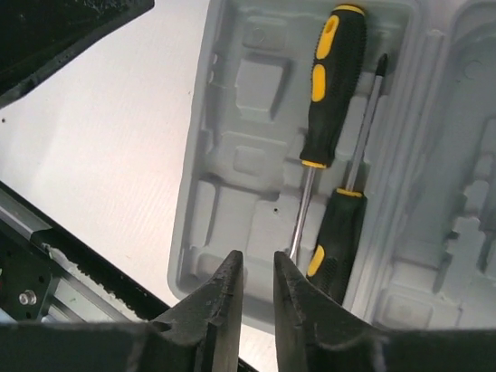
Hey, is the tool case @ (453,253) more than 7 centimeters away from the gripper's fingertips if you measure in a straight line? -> yep
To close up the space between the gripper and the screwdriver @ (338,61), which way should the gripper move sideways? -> right
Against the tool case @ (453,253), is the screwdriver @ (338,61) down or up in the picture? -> up
